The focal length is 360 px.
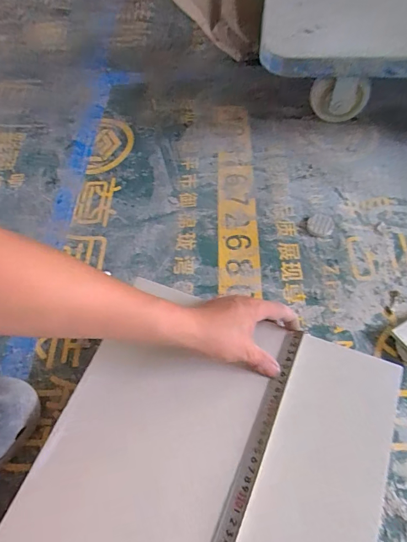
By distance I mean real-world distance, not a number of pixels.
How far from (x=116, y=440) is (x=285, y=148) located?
1.940ft

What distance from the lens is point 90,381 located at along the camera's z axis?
1.432 feet

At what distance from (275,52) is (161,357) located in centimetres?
54.3

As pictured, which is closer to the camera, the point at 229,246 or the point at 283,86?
the point at 229,246

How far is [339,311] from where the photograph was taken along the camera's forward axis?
20.90 inches

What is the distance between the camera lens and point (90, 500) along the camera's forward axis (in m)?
0.392

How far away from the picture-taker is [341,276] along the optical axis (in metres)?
0.561

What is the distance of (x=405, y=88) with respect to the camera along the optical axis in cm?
72.1

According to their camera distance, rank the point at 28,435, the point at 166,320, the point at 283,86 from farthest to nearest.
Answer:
the point at 283,86, the point at 28,435, the point at 166,320

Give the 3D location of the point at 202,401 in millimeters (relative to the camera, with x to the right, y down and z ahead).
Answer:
(-1, 154, 428)

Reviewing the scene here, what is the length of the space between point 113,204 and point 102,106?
308 millimetres

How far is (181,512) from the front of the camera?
380 mm

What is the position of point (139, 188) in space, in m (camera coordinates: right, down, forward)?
(-0.121, -0.158, 0.690)

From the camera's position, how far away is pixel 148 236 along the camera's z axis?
2.081 feet

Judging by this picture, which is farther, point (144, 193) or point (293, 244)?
point (144, 193)

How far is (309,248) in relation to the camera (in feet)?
1.952

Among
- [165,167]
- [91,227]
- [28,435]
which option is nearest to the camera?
[28,435]

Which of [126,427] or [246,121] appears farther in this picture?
[246,121]

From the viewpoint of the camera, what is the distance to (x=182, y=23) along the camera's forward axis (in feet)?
3.362

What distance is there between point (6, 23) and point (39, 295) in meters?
1.162

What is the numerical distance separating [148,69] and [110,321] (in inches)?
31.70

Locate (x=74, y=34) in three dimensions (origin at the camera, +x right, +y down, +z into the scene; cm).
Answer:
(-37.0, -67.7, 103.9)

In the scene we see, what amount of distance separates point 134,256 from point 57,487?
1.119ft
